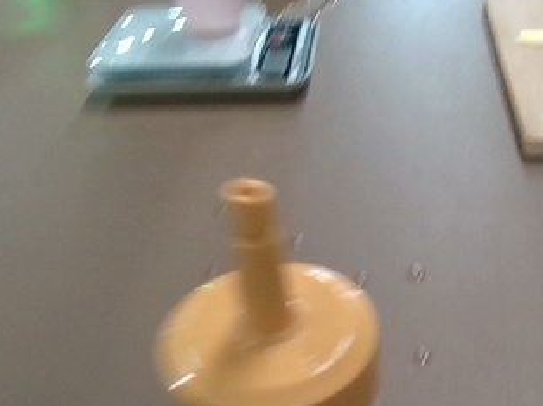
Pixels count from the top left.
<question>Give a pixel on an orange nozzle cap, and its distance along the optical axis in mm.</question>
<answer>(x=267, y=355), 152 mm</answer>
<question>Say whether the spot at pixel (x=443, y=104) sits closer to the lens than the spot at pixel (x=400, y=178) does. Write 1 for yes and 0 for no.</question>
<answer>0</answer>
